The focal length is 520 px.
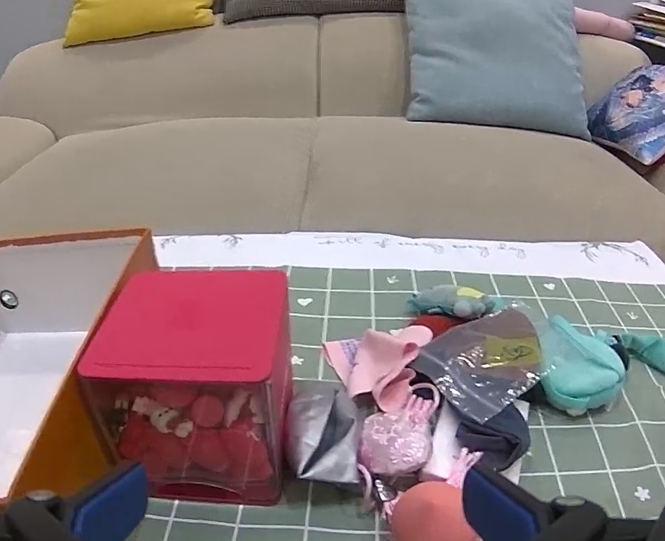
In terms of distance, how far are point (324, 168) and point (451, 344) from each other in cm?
55.0

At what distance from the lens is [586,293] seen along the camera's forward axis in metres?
0.574

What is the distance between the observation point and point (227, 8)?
126.2cm

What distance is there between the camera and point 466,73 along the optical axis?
3.687 feet

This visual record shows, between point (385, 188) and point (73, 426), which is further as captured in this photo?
point (385, 188)

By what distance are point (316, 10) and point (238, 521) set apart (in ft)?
4.156

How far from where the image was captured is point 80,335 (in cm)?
49.3

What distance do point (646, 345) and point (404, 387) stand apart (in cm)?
27.0

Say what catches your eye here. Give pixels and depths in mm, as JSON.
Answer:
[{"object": "beige sofa", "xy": [315, 153], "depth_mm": 975}, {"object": "teal plush", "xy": [584, 374], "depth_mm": 405}, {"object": "pink cloth", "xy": [383, 356], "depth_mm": 433}, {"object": "coral ball", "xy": [429, 524], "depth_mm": 285}, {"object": "plastic bag", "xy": [481, 362], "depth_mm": 403}, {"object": "silver-grey pouch", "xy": [322, 433], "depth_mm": 338}]

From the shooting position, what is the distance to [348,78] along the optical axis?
126.9cm

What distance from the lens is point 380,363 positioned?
0.428 metres

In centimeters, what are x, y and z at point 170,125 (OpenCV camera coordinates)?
(-38.9, -36.5, 121.4)

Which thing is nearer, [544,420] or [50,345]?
[544,420]

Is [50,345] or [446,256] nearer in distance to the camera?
[50,345]

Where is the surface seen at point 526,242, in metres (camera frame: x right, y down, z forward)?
(0.266, -0.044, 0.691)

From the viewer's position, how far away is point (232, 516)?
324 mm

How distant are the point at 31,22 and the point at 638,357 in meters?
1.828

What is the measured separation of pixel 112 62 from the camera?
1.277 meters
